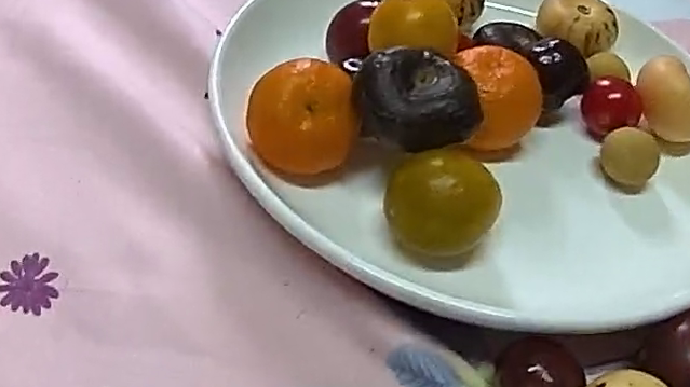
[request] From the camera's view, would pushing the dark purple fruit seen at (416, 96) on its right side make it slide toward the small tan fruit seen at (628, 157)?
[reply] no
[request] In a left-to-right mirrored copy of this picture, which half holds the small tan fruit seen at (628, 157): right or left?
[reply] left
